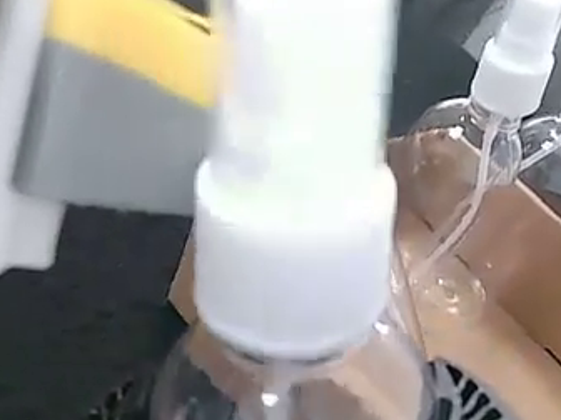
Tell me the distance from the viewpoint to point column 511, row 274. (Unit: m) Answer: about 0.321 m
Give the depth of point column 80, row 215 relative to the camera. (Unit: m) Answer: about 0.296 m
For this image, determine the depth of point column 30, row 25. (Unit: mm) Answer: about 76 mm
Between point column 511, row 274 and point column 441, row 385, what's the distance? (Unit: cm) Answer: about 21.6 cm
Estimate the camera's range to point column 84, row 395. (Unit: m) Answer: about 0.244 m
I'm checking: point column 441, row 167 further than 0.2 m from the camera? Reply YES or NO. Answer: YES
